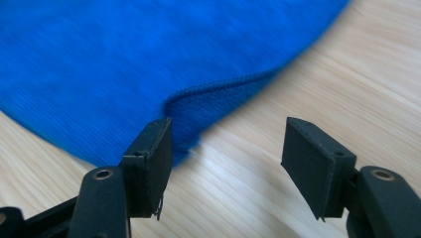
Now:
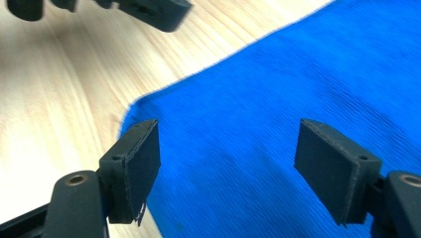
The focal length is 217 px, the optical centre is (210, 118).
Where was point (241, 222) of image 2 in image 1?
out of view
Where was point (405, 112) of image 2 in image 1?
[117, 10]
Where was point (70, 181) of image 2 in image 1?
on the gripper
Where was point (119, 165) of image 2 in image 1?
on the gripper
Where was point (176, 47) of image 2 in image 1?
out of view
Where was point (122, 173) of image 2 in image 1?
on the gripper
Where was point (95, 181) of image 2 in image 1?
on the gripper
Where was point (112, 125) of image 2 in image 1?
out of view
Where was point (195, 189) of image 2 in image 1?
out of view
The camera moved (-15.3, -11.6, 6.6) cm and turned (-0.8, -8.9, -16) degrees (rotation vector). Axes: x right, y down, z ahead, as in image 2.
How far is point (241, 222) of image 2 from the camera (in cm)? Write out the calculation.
Same point in image 1: out of view, so can't triangulate
Depth by eye ≈ 11.7 cm
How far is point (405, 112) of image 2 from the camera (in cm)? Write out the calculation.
Same point in image 1: (117, 10)
Lens distortion: small
Corrected for the turn = (117, 10) rotated by (0.8, 8.9, 16) degrees = (186, -5)
Shift in x = 186 - 405 = -219 px
Pixels from centre = 186 - 210 = -24 px
Depth = (focal length · move right - pixels from centre · move ahead) / shift = (217 · (-15.3) - (-24) · 6.6) / (-219) = (-3320.1 - (-158.4)) / (-219) = -3161.7 / (-219) = 14.4 cm
